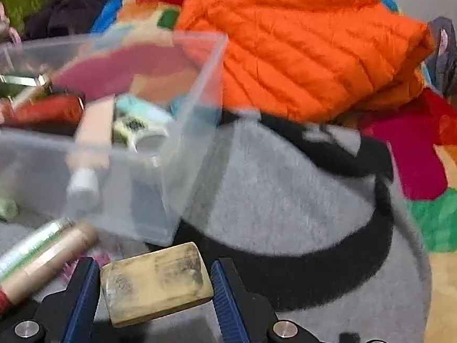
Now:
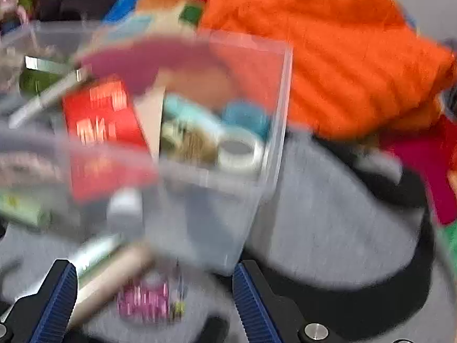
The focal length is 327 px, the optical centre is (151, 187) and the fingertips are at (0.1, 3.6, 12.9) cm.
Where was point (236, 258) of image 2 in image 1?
[174, 232]
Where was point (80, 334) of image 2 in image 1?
[30, 305]
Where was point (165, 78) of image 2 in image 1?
[140, 82]
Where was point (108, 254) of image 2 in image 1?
[57, 235]
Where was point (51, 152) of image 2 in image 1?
[18, 153]
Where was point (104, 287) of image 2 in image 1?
[50, 264]
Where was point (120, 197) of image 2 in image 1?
[76, 186]
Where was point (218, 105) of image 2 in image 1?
[172, 99]
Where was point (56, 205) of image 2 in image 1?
[22, 198]
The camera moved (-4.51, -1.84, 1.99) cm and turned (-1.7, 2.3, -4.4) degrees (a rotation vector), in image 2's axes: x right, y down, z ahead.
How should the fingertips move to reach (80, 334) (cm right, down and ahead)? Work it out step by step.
Match in image 1: (30, 305)
Lens distortion: too large to triangulate
Estimated depth ≈ 15.3 cm
Right of the camera ≈ -3.6 cm
Down from the camera ≈ 7.5 cm
Offset = (right, down, depth) − fingertips = (-3.6, 7.5, 15.3) − (0.1, 3.6, 12.9) = (-3.7, 3.9, 2.4) cm
If I closed now, would that point be between the fingertips? no
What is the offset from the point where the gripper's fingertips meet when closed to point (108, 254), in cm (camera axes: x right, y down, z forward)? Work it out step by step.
Match in image 1: (57, 235)
Lens distortion: small
With the camera's turn undone = (57, 235) rotated by (1.7, -2.3, 4.4) degrees = (40, 218)
Parallax in x = 40 − 108 = -68 px
Pixels from centre = 40 − 151 = -111 px
Depth = (focal length × move right − pixels from centre × move ahead) / parallax = (327 × (-4.51) − (-111) × 1.99) / (-68) = (-1474.77 − (-220.89)) / (-68) = -1253.88 / (-68) = 18.4 cm
Right of the camera = (x − centre x) × depth / focal length = (108 − 151) × 18.4 / 327 = -2.4 cm
Down from the camera = (y − centre y) × depth / focal length = (254 − 187) × 18.4 / 327 = 3.8 cm
Offset = (right, down, depth) − fingertips = (-2.4, 3.8, 18.4) − (0.1, 3.6, 12.9) = (-2.5, 0.2, 5.5) cm
If I closed now, would that point be between the fingertips? no
